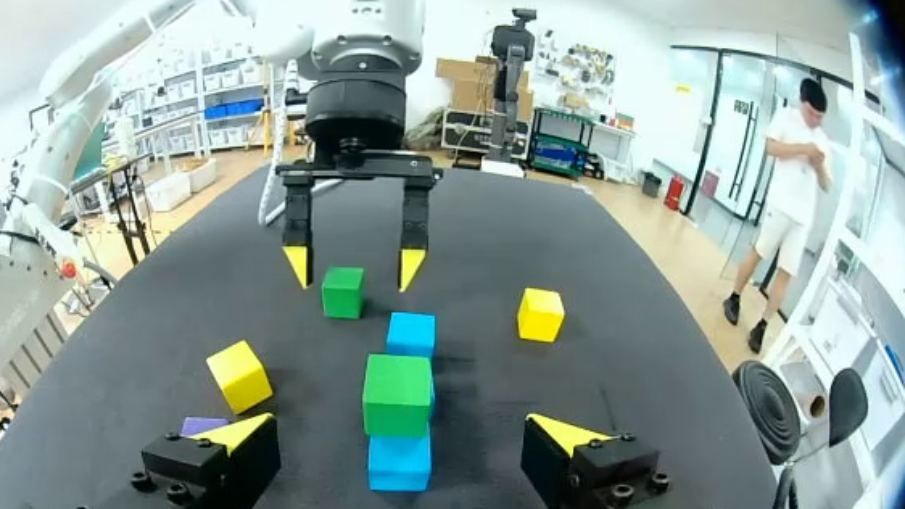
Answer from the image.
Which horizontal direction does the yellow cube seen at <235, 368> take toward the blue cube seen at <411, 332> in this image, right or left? right
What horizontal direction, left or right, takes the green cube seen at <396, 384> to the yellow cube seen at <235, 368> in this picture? left
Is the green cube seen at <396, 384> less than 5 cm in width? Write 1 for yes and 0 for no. 1
